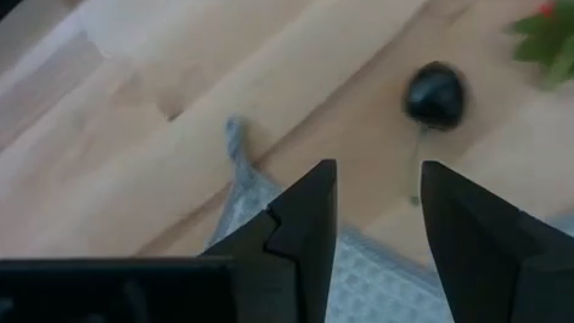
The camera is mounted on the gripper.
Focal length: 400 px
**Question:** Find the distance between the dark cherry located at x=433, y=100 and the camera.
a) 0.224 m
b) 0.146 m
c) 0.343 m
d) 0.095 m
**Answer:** b

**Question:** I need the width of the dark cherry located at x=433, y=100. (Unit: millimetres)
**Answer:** 22 mm

